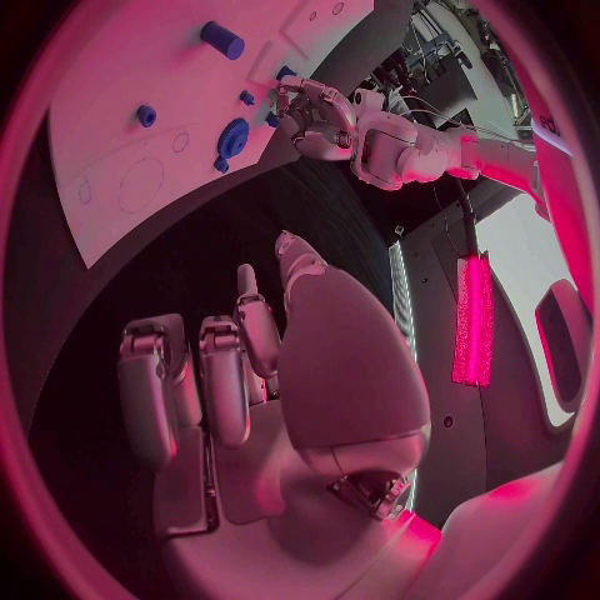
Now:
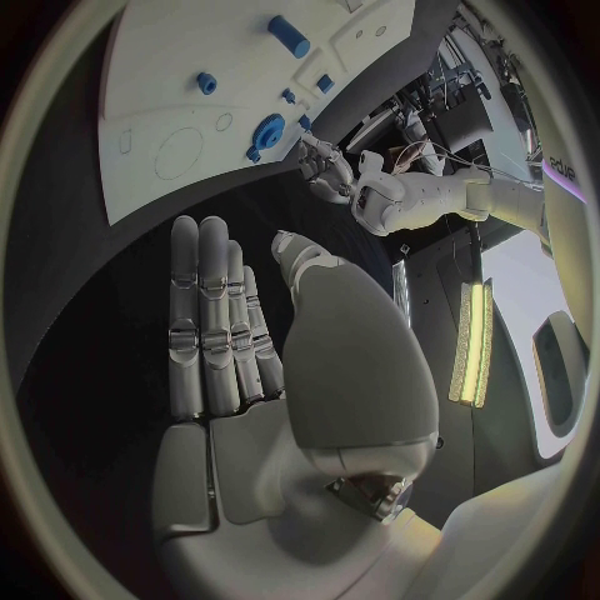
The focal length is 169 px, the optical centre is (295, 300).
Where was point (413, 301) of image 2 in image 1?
[412, 282]
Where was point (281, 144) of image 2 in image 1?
[250, 147]
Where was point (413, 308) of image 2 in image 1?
[412, 288]
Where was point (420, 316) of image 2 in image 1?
[420, 296]
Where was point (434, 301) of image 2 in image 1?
[433, 279]
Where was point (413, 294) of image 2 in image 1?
[411, 274]
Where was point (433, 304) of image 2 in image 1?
[432, 282]
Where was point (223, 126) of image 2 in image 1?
[180, 147]
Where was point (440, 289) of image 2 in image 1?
[438, 266]
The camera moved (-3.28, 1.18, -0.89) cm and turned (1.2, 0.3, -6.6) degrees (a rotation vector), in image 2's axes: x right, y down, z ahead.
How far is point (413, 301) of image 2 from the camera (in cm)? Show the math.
Same point in image 1: (412, 282)
Lens distortion: too large to triangulate
Depth by eye ≈ 199.1 cm
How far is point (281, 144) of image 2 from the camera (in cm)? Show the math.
Same point in image 1: (250, 147)
Lens distortion: too large to triangulate
Depth by eye ≈ 31.2 cm
